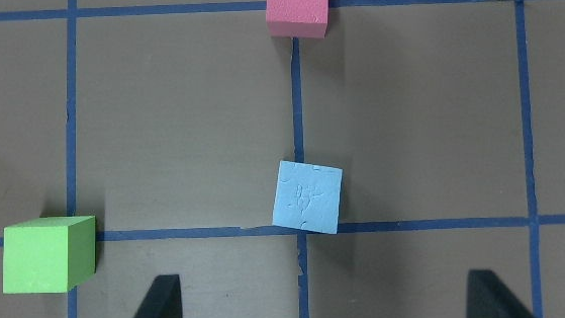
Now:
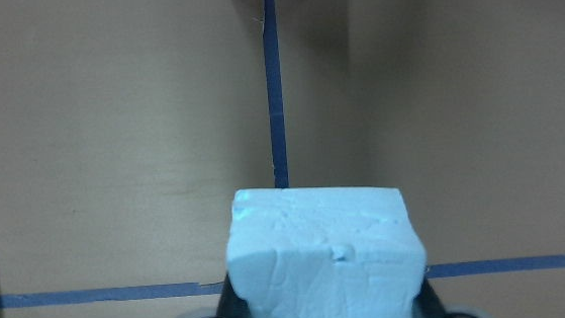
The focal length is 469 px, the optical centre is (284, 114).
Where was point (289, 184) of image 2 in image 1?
[304, 160]
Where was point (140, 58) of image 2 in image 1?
[214, 74]
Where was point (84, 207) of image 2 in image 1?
[168, 170]
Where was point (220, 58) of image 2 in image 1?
[264, 76]
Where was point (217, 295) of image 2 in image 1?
[251, 236]
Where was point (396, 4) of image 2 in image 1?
[374, 47]
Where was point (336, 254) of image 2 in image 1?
moved
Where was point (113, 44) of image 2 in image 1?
[198, 65]
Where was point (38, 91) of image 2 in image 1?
[148, 93]
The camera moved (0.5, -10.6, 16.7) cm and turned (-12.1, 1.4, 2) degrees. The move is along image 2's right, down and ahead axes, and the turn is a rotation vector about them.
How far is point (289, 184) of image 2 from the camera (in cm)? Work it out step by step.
Same point in image 1: (304, 160)
Lens distortion: small
With the camera's turn undone = (304, 160) rotated by (12.1, -1.4, -2) degrees = (292, 60)
Parallax in y = 60 - 184 = -124 px
Pixels from centre = 60 - 114 = -54 px
Depth = (focal length · move down - pixels from centre · move ahead) / parallax = (469 · (-10.6) - (-54) · 16.7) / (-124) = (-4971.4 - (-901.8)) / (-124) = -4069.6 / (-124) = 32.8 cm
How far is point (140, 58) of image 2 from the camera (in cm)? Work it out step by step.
Same point in image 1: (214, 74)
Lens distortion: small
With the camera's turn undone = (214, 74) rotated by (12.1, -1.4, -2) degrees = (196, -27)
Parallax in y = -27 - 58 = -85 px
Pixels from centre = -27 - 114 = -141 px
Depth = (focal length · move down - pixels from centre · move ahead) / parallax = (469 · (-10.6) - (-141) · 16.7) / (-85) = (-4971.4 - (-2354.7)) / (-85) = -2616.7 / (-85) = 30.8 cm
